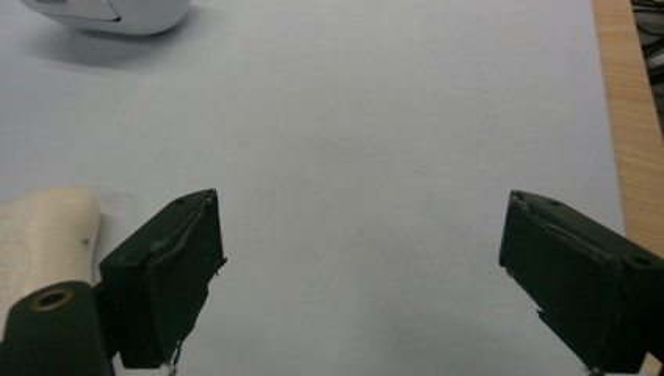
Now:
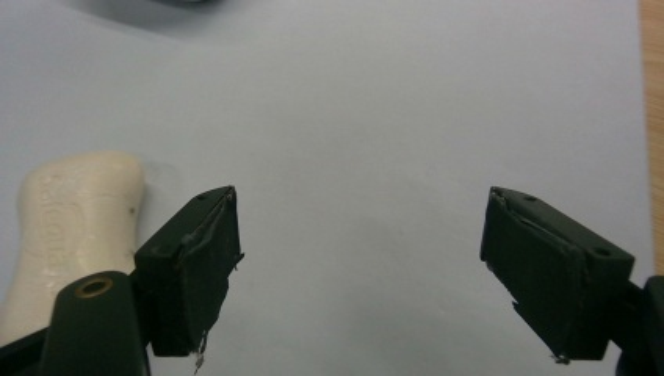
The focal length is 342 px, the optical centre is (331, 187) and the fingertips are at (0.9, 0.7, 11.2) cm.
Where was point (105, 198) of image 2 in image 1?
[55, 232]
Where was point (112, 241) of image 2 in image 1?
[62, 274]
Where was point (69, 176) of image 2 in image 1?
[17, 214]
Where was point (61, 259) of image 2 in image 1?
[5, 297]
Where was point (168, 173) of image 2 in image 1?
[127, 201]
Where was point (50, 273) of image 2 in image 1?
out of view
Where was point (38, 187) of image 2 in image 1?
out of view
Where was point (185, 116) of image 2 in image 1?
[144, 144]
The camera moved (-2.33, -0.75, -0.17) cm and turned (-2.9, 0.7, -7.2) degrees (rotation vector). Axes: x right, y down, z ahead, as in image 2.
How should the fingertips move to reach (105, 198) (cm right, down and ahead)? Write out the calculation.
In image 1: (55, 232)
Lens distortion: small
With the camera's turn undone = (55, 232) rotated by (2.9, -0.7, 7.2) degrees = (46, 180)
Shift in x = 46 − 105 = -59 px
Pixels from centre = 46 − 331 = -285 px
Depth = (focal length × move right − pixels from centre × move ahead) ÷ shift = (342 × (-2.33) − (-285) × (-0.17)) ÷ (-59) = (-796.86 − 48.45) ÷ (-59) = -845.31 ÷ (-59) = 14.3 cm
Right of the camera = (x − centre x) × depth ÷ focal length = (105 − 331) × 14.3 ÷ 342 = -9.4 cm
Down from the camera = (y − centre y) × depth ÷ focal length = (198 − 187) × 14.3 ÷ 342 = 0.5 cm
Offset = (right, down, depth) − fingertips = (-9.4, 0.5, 14.3) − (0.9, 0.7, 11.2) = (-10.3, -0.2, 3.1) cm
Between the fingers? no
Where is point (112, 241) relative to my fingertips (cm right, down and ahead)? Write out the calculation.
In image 1: (62, 274)
Lens distortion: small
With the camera's turn undone = (62, 274) rotated by (2.9, -0.7, 7.2) degrees = (50, 222)
Shift in x = 50 − 112 = -62 px
Pixels from centre = 50 − 331 = -281 px
Depth = (focal length × move right − pixels from centre × move ahead) ÷ shift = (342 × (-2.33) − (-281) × (-0.17)) ÷ (-62) = (-796.86 − 47.77) ÷ (-62) = -844.63 ÷ (-62) = 13.6 cm
Right of the camera = (x − centre x) × depth ÷ focal length = (112 − 331) × 13.6 ÷ 342 = -8.7 cm
Down from the camera = (y − centre y) × depth ÷ focal length = (241 − 187) × 13.6 ÷ 342 = 2.1 cm
Offset = (right, down, depth) − fingertips = (-8.7, 2.1, 13.6) − (0.9, 0.7, 11.2) = (-9.6, 1.4, 2.4) cm
Between the fingers? no
